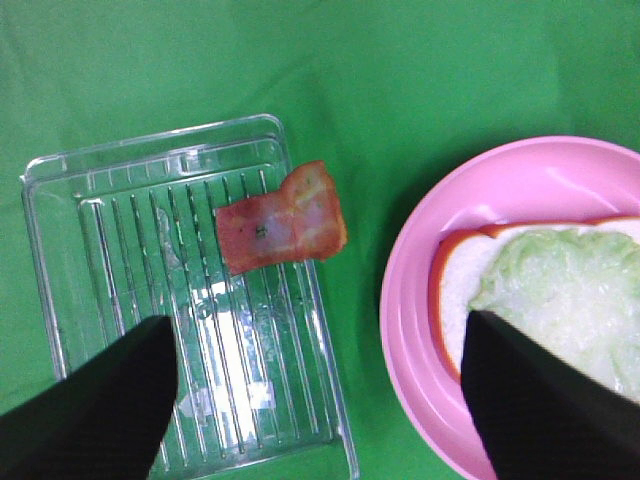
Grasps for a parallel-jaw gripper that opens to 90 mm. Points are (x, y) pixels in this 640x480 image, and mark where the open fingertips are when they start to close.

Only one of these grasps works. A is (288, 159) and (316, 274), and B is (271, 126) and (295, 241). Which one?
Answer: A

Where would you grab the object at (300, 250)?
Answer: [[271, 223], [355, 204]]

